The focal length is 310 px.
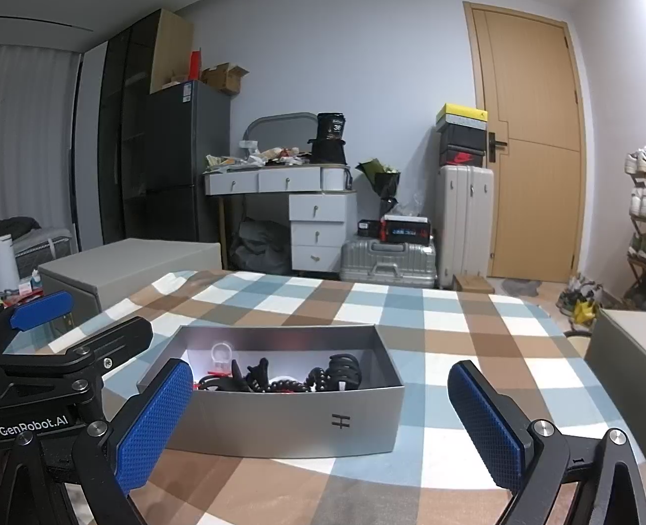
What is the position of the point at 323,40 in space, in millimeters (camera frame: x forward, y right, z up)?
(1882, 8, 1690)

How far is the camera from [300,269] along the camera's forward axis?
188.9cm

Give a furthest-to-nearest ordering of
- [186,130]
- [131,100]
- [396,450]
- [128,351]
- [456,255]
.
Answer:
[131,100] > [186,130] > [456,255] > [396,450] > [128,351]

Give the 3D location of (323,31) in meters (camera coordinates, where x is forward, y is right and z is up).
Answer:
(1.859, 0.005, 1.780)

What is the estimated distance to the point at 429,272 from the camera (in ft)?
4.661

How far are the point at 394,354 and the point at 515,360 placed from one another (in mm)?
151

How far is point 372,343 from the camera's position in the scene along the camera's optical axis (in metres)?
0.272

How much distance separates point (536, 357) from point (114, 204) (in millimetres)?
2974

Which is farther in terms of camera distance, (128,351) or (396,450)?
(396,450)

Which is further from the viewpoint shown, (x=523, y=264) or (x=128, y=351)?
(x=523, y=264)

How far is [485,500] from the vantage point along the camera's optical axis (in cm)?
13.5

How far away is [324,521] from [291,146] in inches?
86.78

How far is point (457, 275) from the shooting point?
1510 millimetres

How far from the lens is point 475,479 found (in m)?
0.155

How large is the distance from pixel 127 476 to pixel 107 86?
326.5 cm

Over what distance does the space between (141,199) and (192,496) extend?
98.59 inches

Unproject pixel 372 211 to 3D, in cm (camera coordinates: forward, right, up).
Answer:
(207.1, 34.1, 34.9)

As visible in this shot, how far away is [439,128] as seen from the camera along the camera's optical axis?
1710 millimetres

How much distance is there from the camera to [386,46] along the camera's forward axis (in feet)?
5.853

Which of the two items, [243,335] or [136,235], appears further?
[136,235]

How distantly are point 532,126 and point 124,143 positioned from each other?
3199 millimetres

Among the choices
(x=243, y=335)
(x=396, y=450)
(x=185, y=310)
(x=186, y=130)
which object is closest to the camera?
(x=396, y=450)

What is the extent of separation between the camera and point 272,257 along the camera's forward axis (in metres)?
2.028
